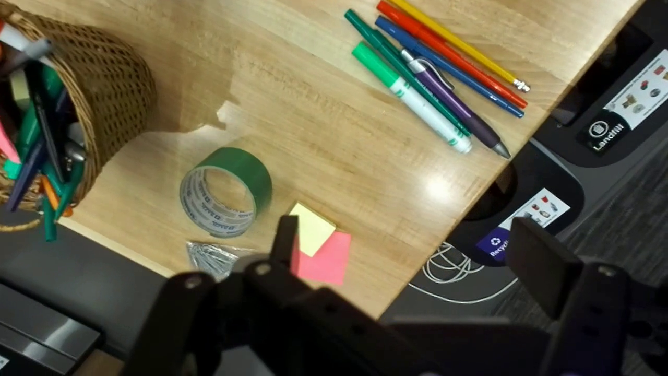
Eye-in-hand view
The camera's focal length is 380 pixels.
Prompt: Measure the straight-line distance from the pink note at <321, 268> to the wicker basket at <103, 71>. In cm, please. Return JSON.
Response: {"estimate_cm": 29.5}

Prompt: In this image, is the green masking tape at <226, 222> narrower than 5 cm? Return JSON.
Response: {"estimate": false}

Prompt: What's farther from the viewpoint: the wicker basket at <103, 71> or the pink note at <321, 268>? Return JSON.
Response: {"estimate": "pink note"}

